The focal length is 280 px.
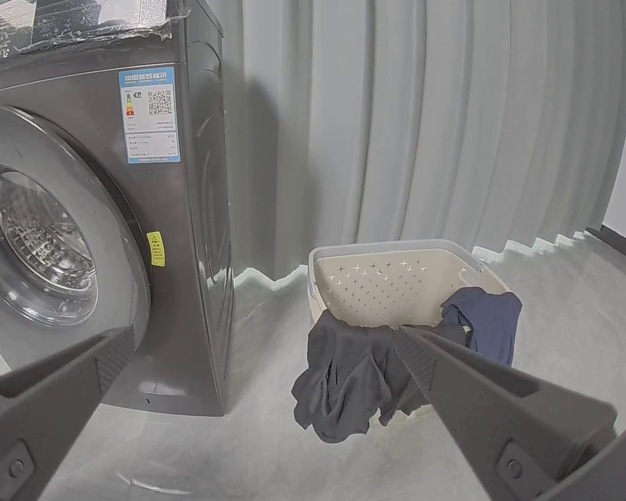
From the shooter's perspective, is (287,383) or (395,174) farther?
(395,174)

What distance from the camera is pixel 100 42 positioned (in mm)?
194

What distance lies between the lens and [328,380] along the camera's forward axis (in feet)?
1.537

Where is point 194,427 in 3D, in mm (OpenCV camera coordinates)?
(-252, 426, 588)

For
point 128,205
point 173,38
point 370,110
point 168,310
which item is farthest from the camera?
point 370,110

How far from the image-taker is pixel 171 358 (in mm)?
472

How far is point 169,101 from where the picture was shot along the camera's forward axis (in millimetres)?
254

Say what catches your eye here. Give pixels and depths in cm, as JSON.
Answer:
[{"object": "basket", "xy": [388, 281], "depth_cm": 72.7}]

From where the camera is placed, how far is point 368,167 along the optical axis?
978 millimetres

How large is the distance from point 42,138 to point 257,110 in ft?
2.168

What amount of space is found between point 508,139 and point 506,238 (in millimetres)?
452

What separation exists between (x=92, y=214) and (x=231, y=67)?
0.638 m

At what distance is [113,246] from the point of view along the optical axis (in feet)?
0.980

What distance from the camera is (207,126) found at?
0.411 meters

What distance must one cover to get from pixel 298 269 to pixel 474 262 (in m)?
0.675

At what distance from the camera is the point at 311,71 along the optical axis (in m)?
0.775

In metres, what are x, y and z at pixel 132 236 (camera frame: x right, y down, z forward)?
(-0.218, -0.009, 0.303)

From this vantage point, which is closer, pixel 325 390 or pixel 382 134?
pixel 325 390
